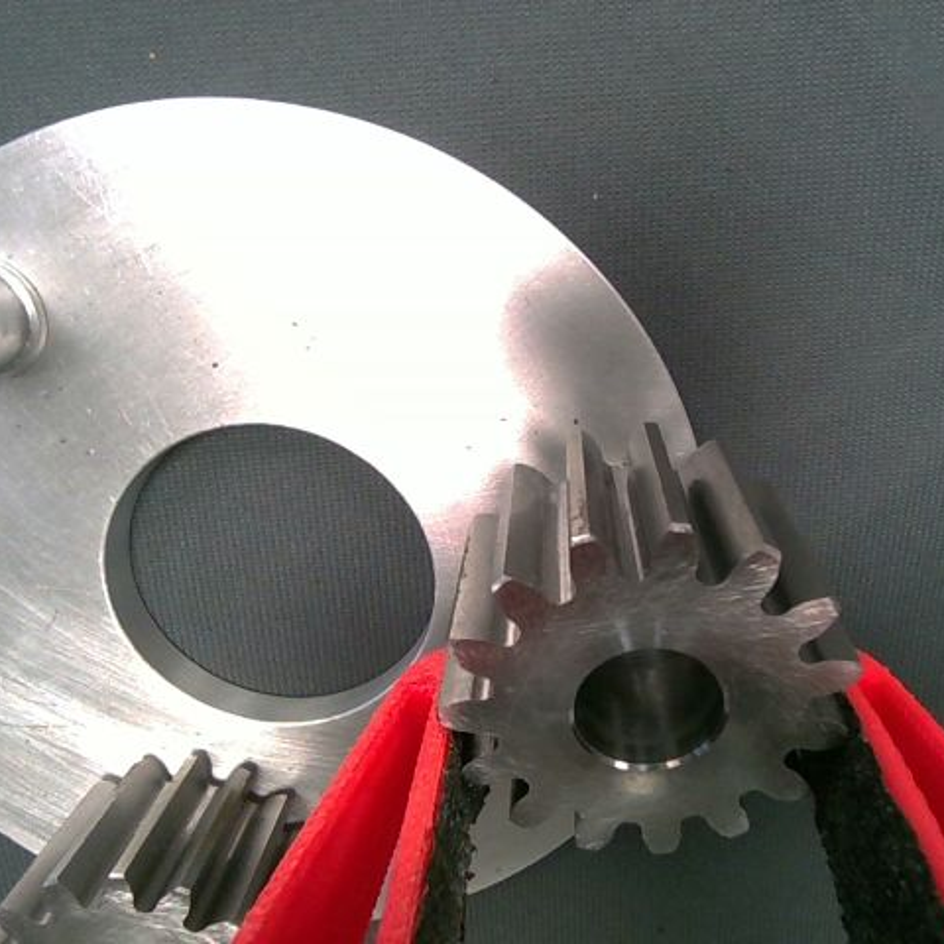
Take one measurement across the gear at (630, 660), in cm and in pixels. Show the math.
True size: about 4.3 cm
Edge pixels: (510, 498), (745, 813)
Size in pixels = sqrt((745 - 510)^2 + (813 - 498)^2) = 393 px
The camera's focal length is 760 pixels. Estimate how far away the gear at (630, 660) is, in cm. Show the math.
Depth = focal length * true size / size in pixels = 760 * 4.3 / 393 = 8.3 cm
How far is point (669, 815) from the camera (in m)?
0.081
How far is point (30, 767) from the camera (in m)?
0.124
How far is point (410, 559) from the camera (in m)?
0.121
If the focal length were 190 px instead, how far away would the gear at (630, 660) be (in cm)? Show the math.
Depth = focal length * true size / size in pixels = 190 * 4.3 / 393 = 2.1 cm
